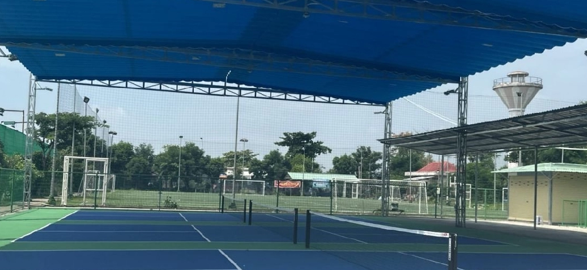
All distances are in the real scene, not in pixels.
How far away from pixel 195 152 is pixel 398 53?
3417cm

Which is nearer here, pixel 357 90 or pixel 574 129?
pixel 574 129

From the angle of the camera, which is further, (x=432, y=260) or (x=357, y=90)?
(x=357, y=90)

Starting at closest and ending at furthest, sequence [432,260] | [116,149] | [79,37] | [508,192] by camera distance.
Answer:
[432,260], [79,37], [508,192], [116,149]

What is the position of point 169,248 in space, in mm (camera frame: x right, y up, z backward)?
(-3316, -3033, -16819)

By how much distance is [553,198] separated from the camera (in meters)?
36.4

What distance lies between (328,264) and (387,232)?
11.1 metres

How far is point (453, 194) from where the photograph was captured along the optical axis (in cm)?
4470

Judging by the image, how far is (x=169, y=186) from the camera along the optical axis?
38712 millimetres

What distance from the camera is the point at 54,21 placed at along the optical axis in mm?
20819

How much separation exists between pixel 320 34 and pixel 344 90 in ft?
32.7

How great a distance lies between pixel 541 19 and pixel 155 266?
533 inches

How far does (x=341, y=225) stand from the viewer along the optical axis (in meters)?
28.9

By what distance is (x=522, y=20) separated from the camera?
63.8ft

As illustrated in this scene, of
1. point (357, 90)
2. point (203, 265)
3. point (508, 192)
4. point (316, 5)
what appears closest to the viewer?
point (203, 265)

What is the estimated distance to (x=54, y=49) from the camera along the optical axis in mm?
23821

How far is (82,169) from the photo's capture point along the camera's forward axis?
49.1 metres

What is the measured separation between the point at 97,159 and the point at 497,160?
34058 mm

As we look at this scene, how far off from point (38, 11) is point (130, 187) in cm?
1914

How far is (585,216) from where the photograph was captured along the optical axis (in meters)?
34.4

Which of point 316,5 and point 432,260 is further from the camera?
point 316,5

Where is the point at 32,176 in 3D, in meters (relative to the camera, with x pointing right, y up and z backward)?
(-15.76, -2.49, -38.07)

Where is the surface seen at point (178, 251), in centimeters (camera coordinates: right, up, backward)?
(-294, -297, -1601)
